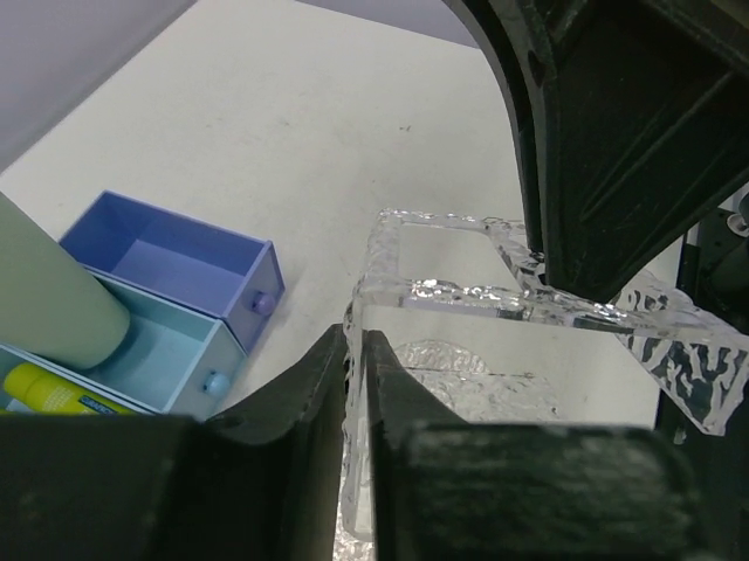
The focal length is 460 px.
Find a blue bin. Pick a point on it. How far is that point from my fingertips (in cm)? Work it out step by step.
Where the fingertips would meet: at (356, 338), depth ~ 14.9 cm
Blue bin: at (219, 274), depth ~ 43.5 cm
Forward = object depth - fingertip depth = 43.5 - 14.9 = 28.6 cm
Right of the fingertips ~ -13.9 cm
Down from the fingertips ~ -2.8 cm
Straight-line distance = sqrt(forward**2 + right**2 + down**2) = sqrt(28.6**2 + (-13.9)**2 + (-2.8)**2) = 31.9 cm
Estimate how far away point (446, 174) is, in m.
0.502
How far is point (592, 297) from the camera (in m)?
0.146
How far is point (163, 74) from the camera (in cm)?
58.7
